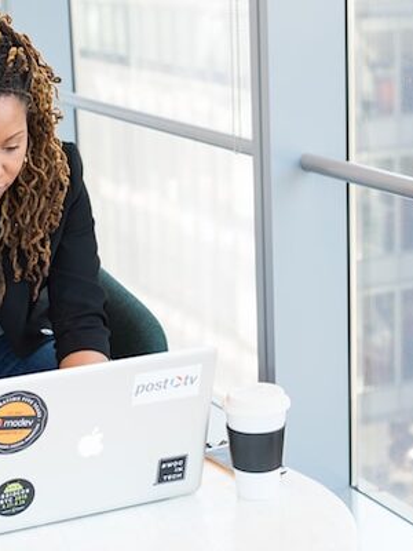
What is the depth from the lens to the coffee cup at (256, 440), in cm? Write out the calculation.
Edge pixels: (256, 382), (256, 500)
Actual size across the line of sight ≈ 14.8 cm
Size in pixels = 500 − 382 = 118 px
Focal length ≈ 1280 px
Distance = focal length × actual size ÷ size in pixels = 1280 × 14.8 ÷ 118 = 160.5 cm
